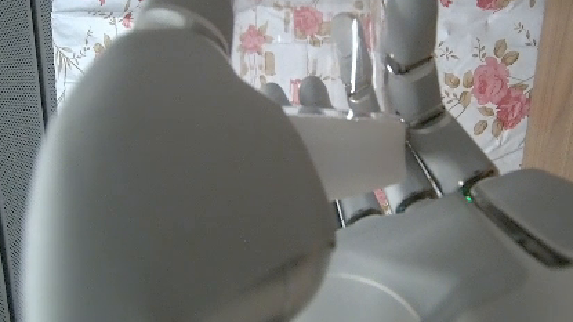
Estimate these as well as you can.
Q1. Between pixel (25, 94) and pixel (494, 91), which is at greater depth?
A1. pixel (25, 94)

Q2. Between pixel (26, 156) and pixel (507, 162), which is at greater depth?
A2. pixel (26, 156)

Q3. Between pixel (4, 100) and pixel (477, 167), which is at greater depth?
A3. pixel (4, 100)

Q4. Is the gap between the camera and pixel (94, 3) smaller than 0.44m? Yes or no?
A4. no

